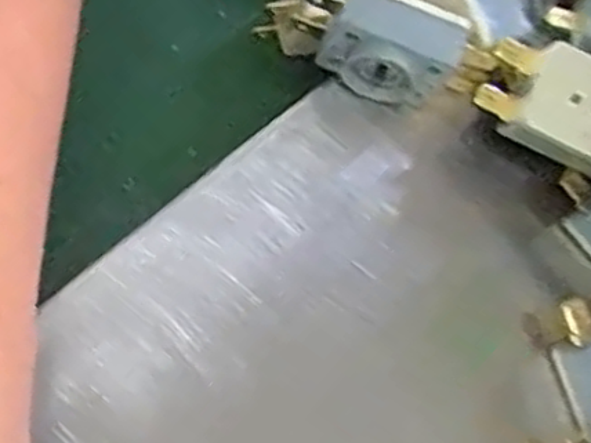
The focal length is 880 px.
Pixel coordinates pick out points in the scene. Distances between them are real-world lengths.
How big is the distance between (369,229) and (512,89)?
55mm

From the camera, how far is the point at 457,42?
0.820ft

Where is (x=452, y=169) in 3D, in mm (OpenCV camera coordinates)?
(46, -16, 275)

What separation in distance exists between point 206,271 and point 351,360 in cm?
4.7

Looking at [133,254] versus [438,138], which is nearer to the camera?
[133,254]

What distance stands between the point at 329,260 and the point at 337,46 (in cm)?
6.1

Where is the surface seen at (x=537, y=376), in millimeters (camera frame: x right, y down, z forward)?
(67, 43, 264)

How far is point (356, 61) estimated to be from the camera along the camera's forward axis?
0.848 feet

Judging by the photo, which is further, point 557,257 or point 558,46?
point 557,257

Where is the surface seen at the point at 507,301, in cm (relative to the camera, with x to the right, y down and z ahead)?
(6.1, 2.3, 27.3)

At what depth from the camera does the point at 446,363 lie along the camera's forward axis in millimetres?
261

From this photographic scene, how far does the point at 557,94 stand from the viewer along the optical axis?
0.25 metres

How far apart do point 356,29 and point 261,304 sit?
0.08m

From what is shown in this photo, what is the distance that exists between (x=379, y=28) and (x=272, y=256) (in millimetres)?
70

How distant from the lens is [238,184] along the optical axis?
9.82 inches

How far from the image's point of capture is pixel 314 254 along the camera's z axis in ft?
0.82

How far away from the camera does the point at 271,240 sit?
248 millimetres

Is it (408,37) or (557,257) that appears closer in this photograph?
(408,37)

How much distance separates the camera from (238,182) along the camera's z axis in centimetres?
24.9

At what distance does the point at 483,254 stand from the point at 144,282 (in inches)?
4.05

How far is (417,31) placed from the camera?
0.820 feet
